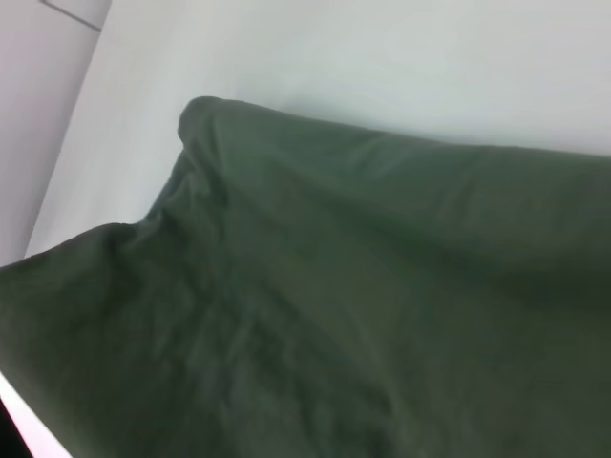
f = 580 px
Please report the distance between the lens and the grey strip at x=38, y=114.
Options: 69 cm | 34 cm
69 cm
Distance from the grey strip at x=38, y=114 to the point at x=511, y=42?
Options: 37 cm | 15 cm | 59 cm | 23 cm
59 cm
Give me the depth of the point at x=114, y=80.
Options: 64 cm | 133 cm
64 cm
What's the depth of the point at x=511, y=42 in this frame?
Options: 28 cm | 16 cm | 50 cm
28 cm
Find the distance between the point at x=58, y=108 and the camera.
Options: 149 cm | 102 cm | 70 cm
70 cm
